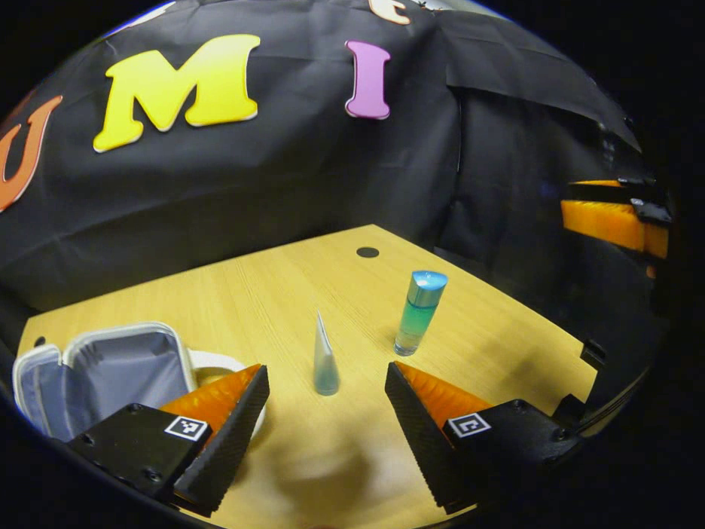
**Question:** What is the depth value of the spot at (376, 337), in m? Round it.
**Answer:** 0.32 m

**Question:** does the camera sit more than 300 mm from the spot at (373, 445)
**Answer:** no

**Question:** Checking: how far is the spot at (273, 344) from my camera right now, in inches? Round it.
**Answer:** 12 in

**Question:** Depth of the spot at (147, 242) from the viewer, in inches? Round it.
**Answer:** 13 in

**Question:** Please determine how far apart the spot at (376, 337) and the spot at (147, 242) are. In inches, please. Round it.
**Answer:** 19 in

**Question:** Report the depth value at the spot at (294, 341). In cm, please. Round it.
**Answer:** 30 cm

